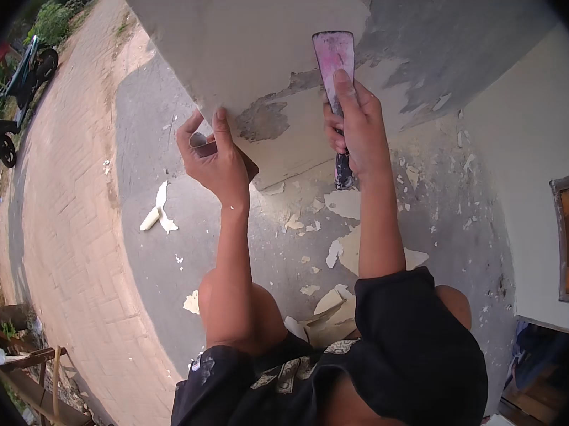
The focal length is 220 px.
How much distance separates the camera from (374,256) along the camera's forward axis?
29.2cm

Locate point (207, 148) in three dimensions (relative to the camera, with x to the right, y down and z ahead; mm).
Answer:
(-88, -74, 232)

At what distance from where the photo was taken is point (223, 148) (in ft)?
0.762

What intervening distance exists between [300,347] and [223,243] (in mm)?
349

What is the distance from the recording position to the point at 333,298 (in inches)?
23.41

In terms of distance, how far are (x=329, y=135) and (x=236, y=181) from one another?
0.118m

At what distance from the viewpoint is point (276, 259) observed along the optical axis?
64.0cm

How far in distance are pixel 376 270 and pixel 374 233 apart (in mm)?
66

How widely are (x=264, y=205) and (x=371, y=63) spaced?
49.5 cm

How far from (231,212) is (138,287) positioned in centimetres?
72.5

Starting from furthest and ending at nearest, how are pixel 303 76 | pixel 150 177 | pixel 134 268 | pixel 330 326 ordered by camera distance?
pixel 150 177
pixel 134 268
pixel 330 326
pixel 303 76

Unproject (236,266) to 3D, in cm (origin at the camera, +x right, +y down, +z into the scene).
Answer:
(-6.3, 7.0, 27.5)

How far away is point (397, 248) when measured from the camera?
0.936ft

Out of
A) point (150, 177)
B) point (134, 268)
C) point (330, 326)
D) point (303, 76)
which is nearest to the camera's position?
point (303, 76)

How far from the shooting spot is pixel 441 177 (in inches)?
23.55

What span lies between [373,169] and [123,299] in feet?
3.473

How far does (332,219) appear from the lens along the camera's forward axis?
2.074ft

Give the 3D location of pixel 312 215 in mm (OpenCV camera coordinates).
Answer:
(83, 8, 640)

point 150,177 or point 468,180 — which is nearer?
point 468,180

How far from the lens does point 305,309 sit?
0.612 m

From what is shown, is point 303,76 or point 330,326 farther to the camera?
point 330,326

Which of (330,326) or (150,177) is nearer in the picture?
(330,326)

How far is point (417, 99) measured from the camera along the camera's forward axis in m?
0.399
